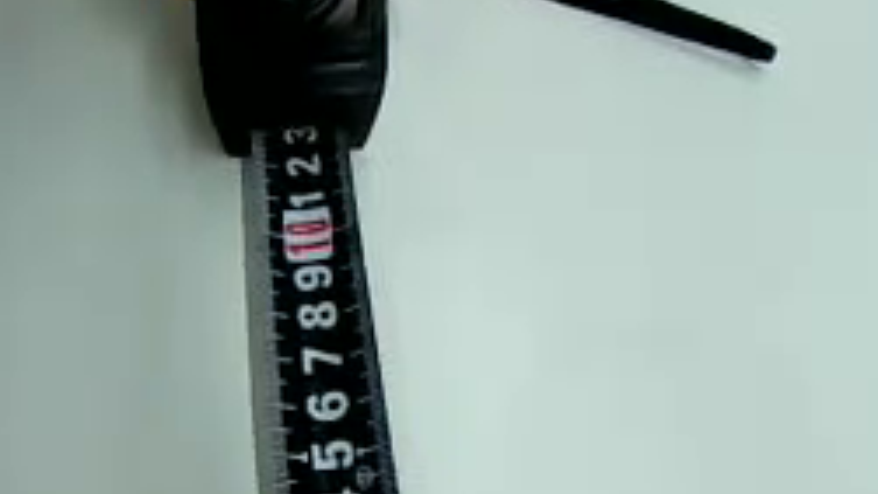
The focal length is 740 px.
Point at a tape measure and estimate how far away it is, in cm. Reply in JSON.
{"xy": [330, 460], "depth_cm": 13.9}
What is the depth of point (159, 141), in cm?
17.9
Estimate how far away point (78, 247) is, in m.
0.165
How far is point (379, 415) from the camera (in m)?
0.143
